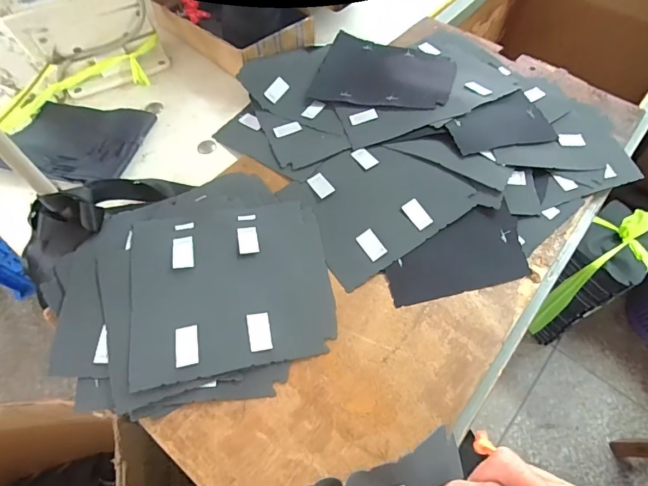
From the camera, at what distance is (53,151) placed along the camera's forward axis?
56.2 centimetres

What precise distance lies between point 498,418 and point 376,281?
895 mm

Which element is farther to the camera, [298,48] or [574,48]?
[574,48]

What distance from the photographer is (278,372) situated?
0.396 m

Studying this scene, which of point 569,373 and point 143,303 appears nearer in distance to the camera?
point 143,303

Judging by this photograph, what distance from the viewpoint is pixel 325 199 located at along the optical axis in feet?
1.615

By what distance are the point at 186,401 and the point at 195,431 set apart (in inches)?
1.11

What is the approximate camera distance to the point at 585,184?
492 mm

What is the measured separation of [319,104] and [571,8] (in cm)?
90.2

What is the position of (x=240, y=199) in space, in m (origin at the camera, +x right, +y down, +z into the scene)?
(-0.099, -0.052, 0.497)

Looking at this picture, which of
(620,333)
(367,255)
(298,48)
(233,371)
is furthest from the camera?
(620,333)

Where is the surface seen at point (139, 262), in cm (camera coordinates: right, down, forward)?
(-19.2, 2.1, 44.6)

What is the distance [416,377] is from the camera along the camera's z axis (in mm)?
387

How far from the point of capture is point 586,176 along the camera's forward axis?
0.500 m

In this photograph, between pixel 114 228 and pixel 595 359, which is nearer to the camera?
pixel 114 228

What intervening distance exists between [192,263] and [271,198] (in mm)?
121

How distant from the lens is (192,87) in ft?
2.091

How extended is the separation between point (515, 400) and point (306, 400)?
3.147 ft

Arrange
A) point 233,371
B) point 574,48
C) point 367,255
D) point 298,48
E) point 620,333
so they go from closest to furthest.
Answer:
1. point 233,371
2. point 367,255
3. point 298,48
4. point 574,48
5. point 620,333

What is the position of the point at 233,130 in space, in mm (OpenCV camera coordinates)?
(-125, -159, 582)

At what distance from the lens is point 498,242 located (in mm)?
453

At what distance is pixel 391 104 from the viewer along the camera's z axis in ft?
1.819

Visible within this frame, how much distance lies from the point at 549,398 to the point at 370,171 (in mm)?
995
